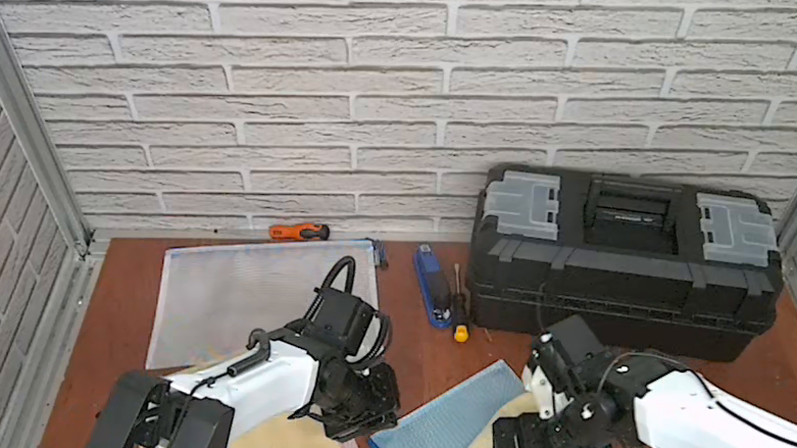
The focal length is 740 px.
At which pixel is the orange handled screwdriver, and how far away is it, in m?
(301, 231), 1.231 m
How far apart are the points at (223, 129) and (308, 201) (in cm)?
18.3
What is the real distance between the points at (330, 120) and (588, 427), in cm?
63.6
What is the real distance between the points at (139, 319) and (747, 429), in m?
0.859
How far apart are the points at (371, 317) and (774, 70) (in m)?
0.679
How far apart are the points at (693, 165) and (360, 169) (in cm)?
52.4
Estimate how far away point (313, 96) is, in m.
1.073
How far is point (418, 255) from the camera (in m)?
1.172
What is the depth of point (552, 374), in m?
0.750
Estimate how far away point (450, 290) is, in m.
1.094
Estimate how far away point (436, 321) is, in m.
1.118
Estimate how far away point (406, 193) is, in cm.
120.6
